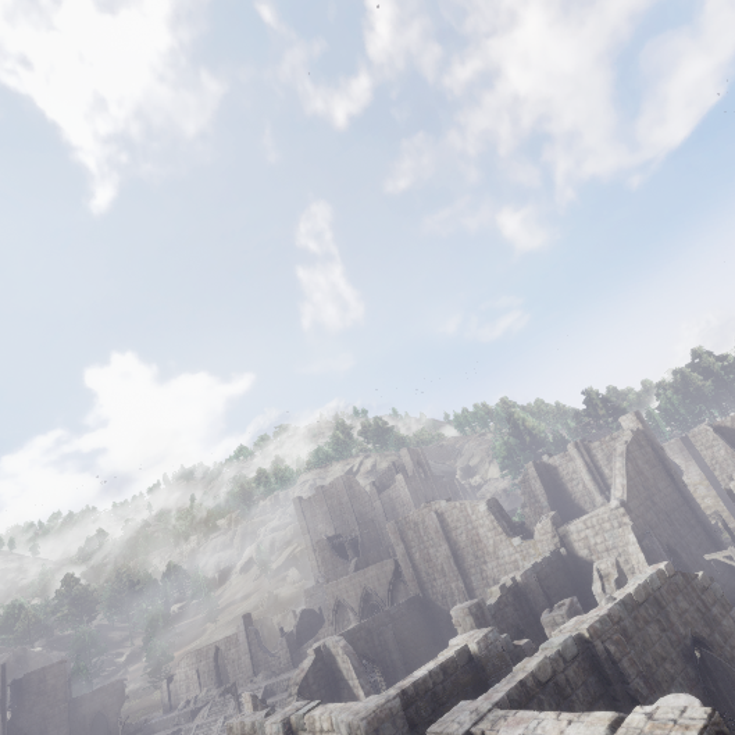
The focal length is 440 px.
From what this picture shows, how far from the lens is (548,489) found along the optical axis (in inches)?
1520

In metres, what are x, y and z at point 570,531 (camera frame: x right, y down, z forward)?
(12.88, 10.39, 28.31)

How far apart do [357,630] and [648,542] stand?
20664 millimetres

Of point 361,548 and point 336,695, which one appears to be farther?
point 361,548

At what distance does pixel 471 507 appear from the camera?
112 ft

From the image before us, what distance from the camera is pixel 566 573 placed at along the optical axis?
1091 inches

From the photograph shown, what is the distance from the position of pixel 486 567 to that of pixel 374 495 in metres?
35.0

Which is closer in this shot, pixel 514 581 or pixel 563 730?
pixel 563 730

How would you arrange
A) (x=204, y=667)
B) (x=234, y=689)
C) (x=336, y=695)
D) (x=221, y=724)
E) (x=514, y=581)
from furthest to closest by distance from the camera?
1. (x=204, y=667)
2. (x=221, y=724)
3. (x=234, y=689)
4. (x=336, y=695)
5. (x=514, y=581)

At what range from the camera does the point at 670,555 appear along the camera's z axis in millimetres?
26934

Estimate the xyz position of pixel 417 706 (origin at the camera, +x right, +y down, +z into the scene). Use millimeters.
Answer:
(1476, 9730, 13278)

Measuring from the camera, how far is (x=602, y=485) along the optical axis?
3539 centimetres

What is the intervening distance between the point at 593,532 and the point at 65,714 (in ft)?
209

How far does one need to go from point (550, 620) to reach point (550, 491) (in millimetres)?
21792

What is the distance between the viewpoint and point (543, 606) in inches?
972

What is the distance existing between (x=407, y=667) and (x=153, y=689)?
60.4m

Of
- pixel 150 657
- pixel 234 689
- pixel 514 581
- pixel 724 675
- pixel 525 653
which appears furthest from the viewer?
pixel 150 657

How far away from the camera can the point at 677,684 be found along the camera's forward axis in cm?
1314

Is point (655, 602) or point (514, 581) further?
point (514, 581)

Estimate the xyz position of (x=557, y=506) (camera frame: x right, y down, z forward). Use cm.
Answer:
(1635, 1192, 3820)

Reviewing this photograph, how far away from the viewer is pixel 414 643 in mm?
35372

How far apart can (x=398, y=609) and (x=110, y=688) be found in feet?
150

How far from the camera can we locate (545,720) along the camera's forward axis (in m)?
8.54
